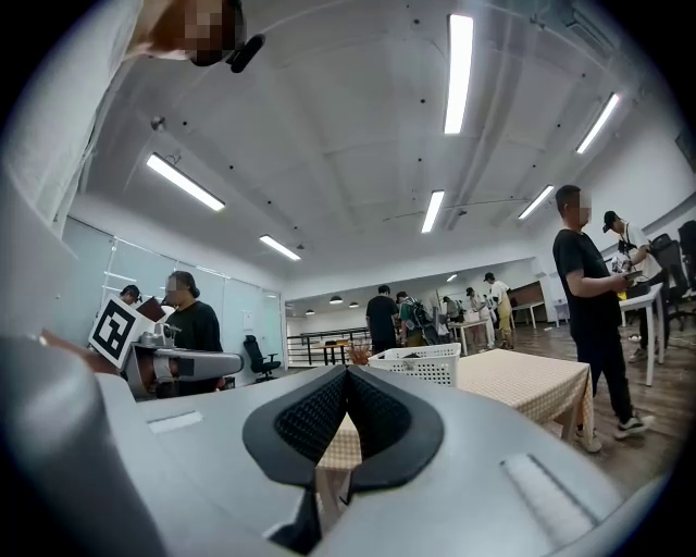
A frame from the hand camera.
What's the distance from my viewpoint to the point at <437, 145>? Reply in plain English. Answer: 1.98 metres from the camera.
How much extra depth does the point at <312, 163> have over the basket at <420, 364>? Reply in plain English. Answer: About 1.80 metres.
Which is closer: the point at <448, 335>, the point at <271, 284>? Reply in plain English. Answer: Pretty sure it's the point at <448, 335>.
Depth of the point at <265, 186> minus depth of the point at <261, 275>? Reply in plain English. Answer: Close to -1.45 metres.
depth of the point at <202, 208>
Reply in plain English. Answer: 2.46 metres, roughly.
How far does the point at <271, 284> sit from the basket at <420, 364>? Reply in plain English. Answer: About 4.49 metres, straight-line.
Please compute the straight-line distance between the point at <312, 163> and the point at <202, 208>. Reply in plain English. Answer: They're about 2.35 metres apart.
